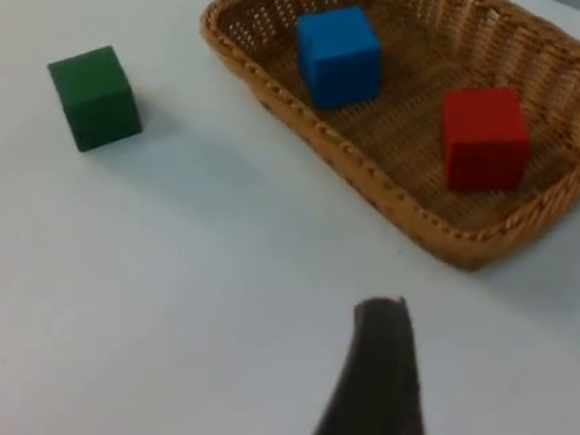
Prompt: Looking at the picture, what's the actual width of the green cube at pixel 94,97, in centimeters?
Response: 4.8 centimeters.

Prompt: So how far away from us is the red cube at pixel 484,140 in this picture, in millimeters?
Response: 521 millimeters.

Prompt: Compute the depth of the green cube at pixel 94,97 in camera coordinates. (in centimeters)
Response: 57.5 centimeters.

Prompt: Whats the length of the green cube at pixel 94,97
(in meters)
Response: 0.068 meters.

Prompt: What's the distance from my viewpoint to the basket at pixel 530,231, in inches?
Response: 18.6 inches.

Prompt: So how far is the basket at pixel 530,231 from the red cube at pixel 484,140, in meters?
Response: 0.072 meters.

